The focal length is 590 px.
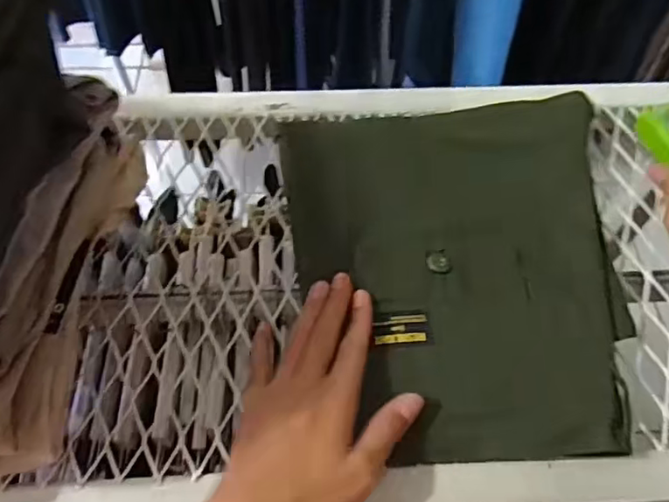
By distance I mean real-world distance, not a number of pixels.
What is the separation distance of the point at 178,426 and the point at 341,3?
109.9 centimetres

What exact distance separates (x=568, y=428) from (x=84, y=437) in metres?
0.33

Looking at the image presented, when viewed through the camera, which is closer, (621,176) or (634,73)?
(621,176)

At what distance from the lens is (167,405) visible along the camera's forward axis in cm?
42.7

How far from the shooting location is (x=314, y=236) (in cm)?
47.9

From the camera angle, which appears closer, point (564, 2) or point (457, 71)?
point (564, 2)

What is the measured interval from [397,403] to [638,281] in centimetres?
24.4

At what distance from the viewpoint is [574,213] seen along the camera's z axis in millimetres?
495

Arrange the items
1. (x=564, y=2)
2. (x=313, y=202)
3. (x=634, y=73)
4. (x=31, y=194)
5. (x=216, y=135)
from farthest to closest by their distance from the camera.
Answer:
(x=634, y=73), (x=564, y=2), (x=216, y=135), (x=313, y=202), (x=31, y=194)

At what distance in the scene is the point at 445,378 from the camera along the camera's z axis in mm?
425

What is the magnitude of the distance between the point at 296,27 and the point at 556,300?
1.07 metres

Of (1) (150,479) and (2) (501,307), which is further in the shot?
(2) (501,307)

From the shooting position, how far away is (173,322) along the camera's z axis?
0.47 meters

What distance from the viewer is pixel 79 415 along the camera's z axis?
0.41 m

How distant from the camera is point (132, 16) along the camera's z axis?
1281 millimetres

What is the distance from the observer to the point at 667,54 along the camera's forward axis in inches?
56.39

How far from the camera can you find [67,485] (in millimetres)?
400

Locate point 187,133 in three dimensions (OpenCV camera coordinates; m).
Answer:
(-0.139, -0.111, 0.563)

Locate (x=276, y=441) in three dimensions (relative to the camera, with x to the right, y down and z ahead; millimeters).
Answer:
(-36, 119, 371)

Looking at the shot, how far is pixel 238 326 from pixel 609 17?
4.145 feet

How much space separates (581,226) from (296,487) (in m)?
0.31

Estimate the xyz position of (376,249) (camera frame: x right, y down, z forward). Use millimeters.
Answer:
(34, -1, 478)

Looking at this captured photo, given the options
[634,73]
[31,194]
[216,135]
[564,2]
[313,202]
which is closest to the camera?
[31,194]
